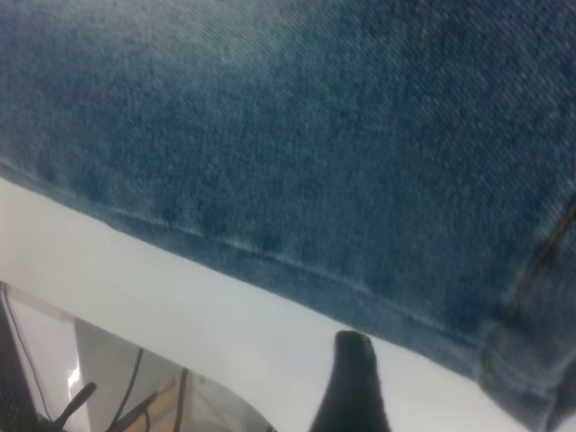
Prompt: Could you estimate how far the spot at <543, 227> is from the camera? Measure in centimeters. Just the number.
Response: 11.2

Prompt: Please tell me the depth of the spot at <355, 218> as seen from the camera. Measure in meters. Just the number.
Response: 0.133

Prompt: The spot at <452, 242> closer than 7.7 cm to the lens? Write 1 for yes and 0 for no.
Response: 0

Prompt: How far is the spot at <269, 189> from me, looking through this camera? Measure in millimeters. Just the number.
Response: 143

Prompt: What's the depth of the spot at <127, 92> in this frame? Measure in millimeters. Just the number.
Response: 155

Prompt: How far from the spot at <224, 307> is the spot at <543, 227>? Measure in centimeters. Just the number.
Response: 10.7

